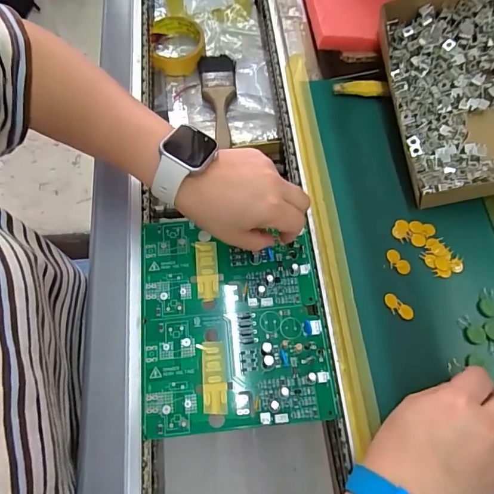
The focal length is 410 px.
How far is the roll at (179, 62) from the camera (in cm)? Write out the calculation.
Edges: (177, 16), (177, 77)
Actual size ≈ 8.8 cm
Size in the image = 77 - 16 = 61 px
Depth = focal length * actual size / size in the image = 410 * 8.8 / 61 = 59.1 cm
